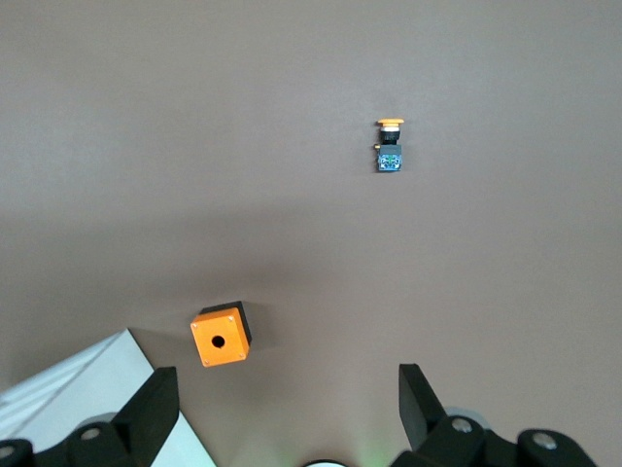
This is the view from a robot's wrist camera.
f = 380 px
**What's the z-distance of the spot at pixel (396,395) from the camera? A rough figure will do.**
about 683 mm

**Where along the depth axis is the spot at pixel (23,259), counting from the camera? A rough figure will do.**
about 642 mm

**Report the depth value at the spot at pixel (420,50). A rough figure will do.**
about 560 mm

